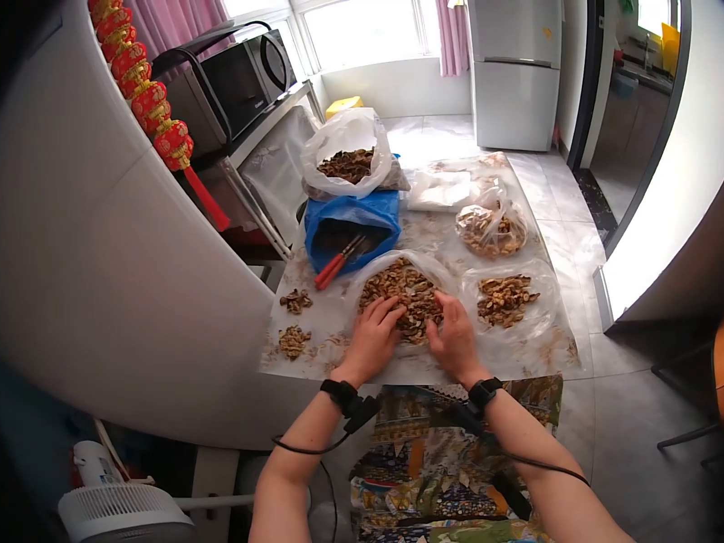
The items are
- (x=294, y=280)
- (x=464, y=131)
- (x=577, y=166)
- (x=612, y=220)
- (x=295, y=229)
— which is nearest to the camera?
(x=294, y=280)

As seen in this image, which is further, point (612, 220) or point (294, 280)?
point (612, 220)

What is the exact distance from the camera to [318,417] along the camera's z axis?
0.346 m

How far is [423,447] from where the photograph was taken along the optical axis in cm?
44.4

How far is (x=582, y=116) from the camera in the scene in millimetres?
1031

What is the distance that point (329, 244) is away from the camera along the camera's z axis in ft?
2.007

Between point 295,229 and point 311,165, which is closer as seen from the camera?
point 311,165

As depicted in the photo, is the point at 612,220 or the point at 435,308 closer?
the point at 435,308

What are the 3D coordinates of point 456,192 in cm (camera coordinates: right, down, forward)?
(22.2, -18.8, 61.3)

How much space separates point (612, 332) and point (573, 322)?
214 millimetres

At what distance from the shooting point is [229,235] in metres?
1.207

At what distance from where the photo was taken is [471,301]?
43.6cm

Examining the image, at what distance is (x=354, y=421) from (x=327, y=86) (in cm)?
240.1

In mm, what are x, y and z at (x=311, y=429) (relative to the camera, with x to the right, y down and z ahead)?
(-75, 219, 340)

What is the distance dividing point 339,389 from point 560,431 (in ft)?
2.806

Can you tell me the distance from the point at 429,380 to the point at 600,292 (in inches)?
39.43

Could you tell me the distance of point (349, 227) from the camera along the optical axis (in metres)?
0.606

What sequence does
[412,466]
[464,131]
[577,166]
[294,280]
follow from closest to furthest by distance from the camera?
[412,466] < [294,280] < [577,166] < [464,131]

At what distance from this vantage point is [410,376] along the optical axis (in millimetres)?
452

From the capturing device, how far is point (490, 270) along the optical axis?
44.5 cm

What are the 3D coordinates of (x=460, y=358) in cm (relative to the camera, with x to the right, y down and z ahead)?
(14.8, 13.3, 38.9)

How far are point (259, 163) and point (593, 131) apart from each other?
1780 millimetres

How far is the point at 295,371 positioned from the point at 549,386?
509mm
